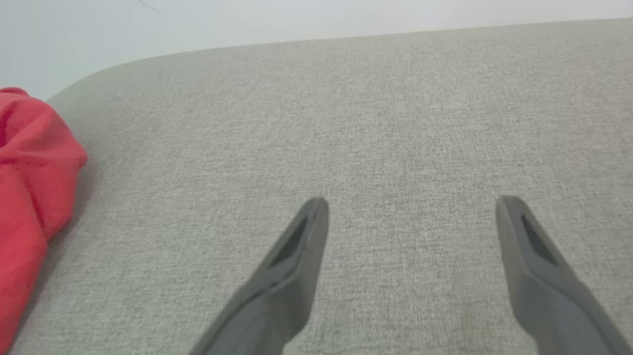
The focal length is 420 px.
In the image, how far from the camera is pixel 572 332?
62 mm

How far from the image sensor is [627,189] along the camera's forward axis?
17.7 cm

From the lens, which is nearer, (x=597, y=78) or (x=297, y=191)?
(x=297, y=191)

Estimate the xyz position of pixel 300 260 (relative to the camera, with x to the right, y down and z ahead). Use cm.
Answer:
(-0.3, 1.7, 8.9)

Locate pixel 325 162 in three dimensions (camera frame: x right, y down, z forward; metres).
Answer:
(0.006, -0.009, 0.243)

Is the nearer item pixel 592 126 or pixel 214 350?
pixel 214 350

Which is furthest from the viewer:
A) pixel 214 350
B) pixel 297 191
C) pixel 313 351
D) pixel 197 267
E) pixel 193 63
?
pixel 193 63

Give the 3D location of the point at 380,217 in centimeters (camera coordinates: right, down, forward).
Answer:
(3.1, 1.9, 20.2)

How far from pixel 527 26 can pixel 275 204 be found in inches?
12.26

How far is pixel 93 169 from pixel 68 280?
9.6 centimetres

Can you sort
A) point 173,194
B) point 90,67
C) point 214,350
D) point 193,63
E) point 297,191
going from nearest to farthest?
1. point 214,350
2. point 297,191
3. point 173,194
4. point 193,63
5. point 90,67

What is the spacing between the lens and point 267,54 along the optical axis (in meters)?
0.406

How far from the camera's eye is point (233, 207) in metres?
0.232

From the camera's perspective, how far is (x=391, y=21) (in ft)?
1.925

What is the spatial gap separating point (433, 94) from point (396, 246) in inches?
5.35

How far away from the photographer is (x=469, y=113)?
9.87 inches

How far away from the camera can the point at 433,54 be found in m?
0.340

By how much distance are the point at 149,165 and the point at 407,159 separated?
162 millimetres

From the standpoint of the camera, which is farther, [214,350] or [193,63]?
[193,63]

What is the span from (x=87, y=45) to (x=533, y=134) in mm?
672

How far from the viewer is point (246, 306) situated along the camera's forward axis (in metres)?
0.078

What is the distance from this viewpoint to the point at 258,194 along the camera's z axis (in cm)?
23.6

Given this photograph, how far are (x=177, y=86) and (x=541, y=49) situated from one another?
0.303 metres
